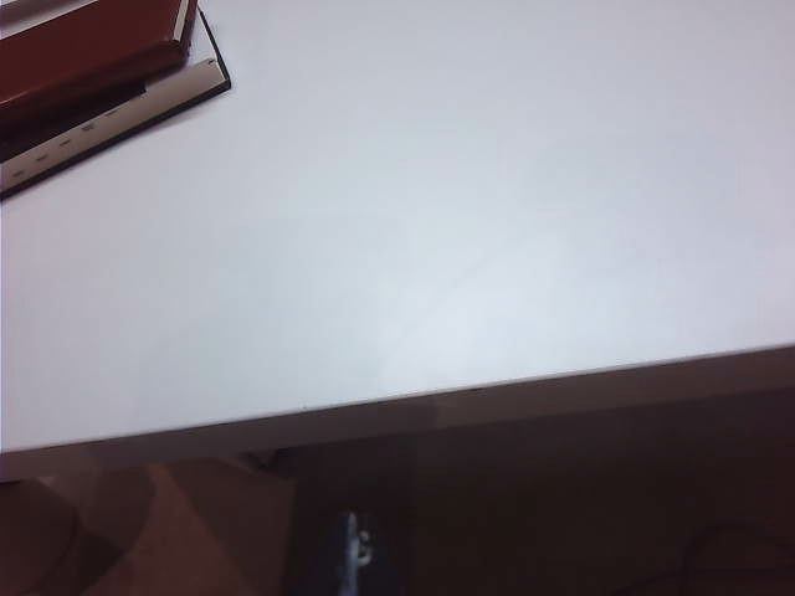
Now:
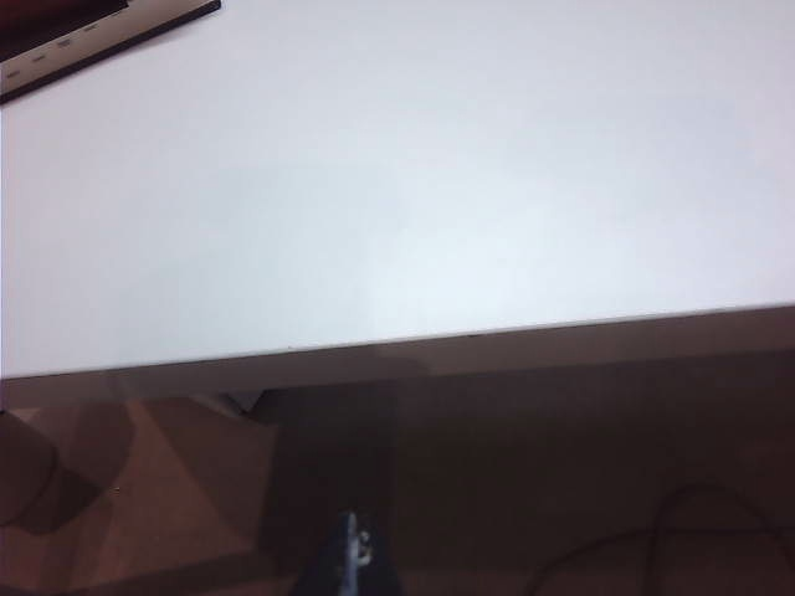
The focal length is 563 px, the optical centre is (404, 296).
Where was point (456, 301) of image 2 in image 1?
[459, 356]
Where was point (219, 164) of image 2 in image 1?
[233, 234]
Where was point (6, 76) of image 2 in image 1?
[32, 158]
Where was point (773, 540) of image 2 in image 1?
out of view
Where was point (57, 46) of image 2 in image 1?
[81, 131]
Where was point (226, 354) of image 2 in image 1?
[244, 416]
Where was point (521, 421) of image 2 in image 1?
[541, 464]
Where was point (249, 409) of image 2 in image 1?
[268, 463]
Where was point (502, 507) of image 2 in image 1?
[528, 555]
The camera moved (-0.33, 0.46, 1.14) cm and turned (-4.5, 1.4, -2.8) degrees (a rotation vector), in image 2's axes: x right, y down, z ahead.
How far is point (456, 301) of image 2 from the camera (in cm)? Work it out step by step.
Same point in image 1: (459, 356)
Lens distortion: small
Without the rotation = (459, 356) rotated by (4.5, -1.4, 2.8) degrees = (443, 314)
Shift in x = 443 - 456 = -13 px
Pixels from centre = 443 - 404 = 39 px
Depth = (focal length × move right - pixels from centre × move ahead) / shift = (563 × (-0.33) - 39 × 1.14) / (-13) = (-185.79 - 44.46) / (-13) = -230.25 / (-13) = 17.7 cm
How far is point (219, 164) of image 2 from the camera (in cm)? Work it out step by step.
Same point in image 1: (233, 234)
Lens distortion: small
Without the rotation = (233, 234) rotated by (4.5, -1.4, 2.8) degrees = (220, 179)
Shift in y = 179 - 164 = 15 px
Pixels from centre = 179 - 296 = -117 px
Depth = (focal length × move down - pixels from centre × move ahead) / shift = (563 × 0.46 - (-117) × 1.14) / 15 = (258.98 - (-133.38)) / 15 = 392.36 / 15 = 26.2 cm
